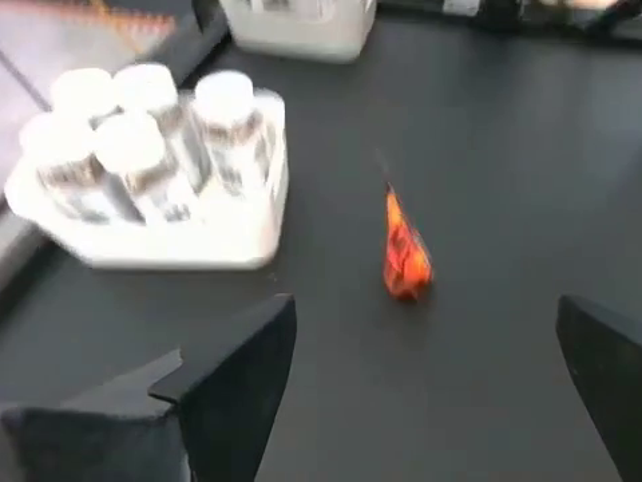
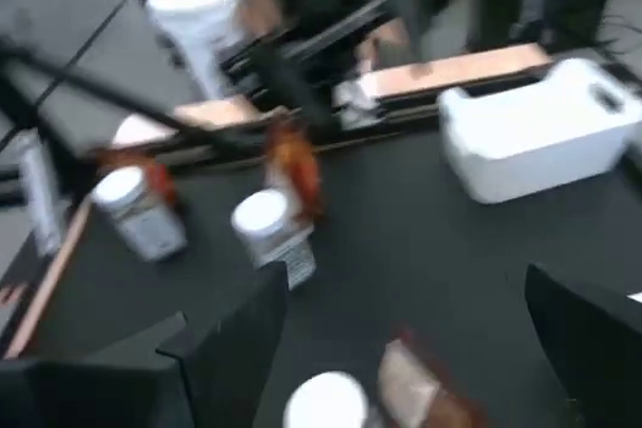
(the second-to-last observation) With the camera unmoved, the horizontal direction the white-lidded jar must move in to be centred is right.
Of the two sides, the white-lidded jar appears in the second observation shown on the left.
